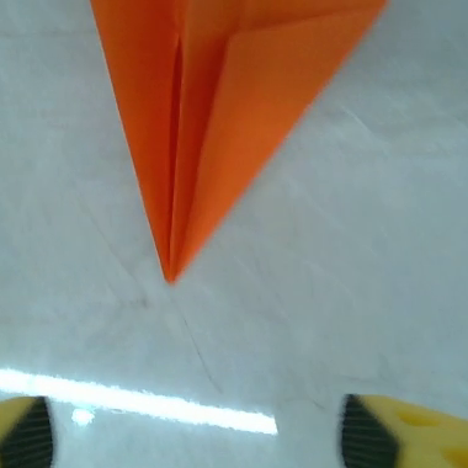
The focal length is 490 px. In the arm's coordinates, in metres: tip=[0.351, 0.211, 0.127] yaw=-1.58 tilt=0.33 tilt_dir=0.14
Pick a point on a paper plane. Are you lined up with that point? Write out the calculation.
Paper plane: at (219, 89)
Going straight down, the gripper lands at: (208, 285)
Offset right in the picture ≈ 0.005 m
Offset up in the picture ≈ 0.079 m
Picture right, in the arm's axes = (cos(yaw), sin(yaw)) = (cos(-1.58), sin(-1.58)) = (-0.009, -1.000)
Picture up, in the arm's axes = (-sin(yaw), cos(yaw)) = (1.000, -0.009)
Move = offset right * picture right + offset up * picture up = 0.005 * (-0.009, -1.000) + 0.079 * (1.000, -0.009) = (0.079, -0.006) m
Goal = tip + move = (0.351, 0.211) + (0.079, -0.006) = (0.430, 0.205) m
Length of the move = sqrt(0.079^2 + (-0.006)^2) = 0.079 m
Lined up (within 0.02 m)? 0.079 >= 0.02, so no
